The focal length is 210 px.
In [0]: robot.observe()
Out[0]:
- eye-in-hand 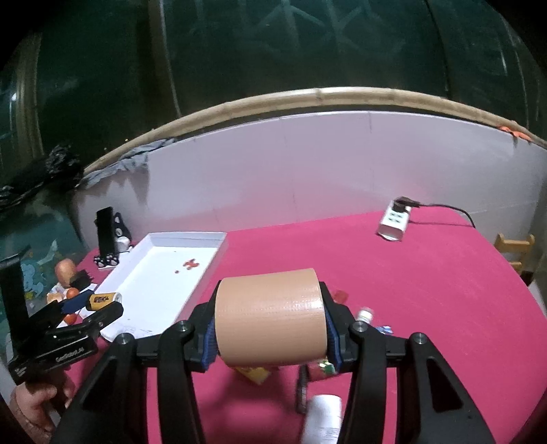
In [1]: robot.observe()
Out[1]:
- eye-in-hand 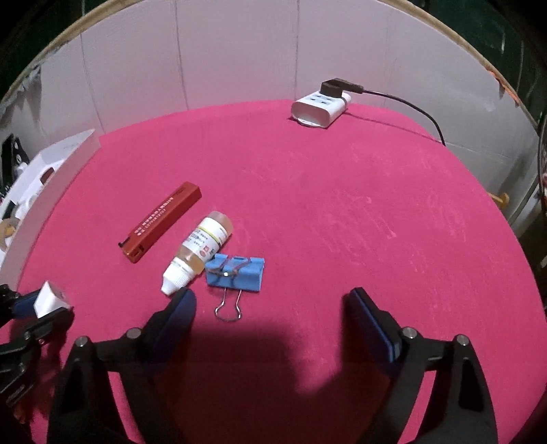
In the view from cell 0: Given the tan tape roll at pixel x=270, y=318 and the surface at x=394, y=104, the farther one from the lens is the surface at x=394, y=104.
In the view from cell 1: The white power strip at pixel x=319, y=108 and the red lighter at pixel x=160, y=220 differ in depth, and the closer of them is the red lighter.
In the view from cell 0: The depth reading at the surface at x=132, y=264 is 44.2 centimeters.
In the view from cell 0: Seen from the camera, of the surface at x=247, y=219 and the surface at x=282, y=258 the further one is the surface at x=247, y=219.
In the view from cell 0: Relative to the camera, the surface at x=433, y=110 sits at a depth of 36.8 centimeters.
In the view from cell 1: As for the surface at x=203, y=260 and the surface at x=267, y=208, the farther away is the surface at x=267, y=208.
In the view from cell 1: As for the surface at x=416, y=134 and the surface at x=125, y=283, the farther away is the surface at x=416, y=134.
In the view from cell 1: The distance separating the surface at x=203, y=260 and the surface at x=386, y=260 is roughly 12.0 centimeters.
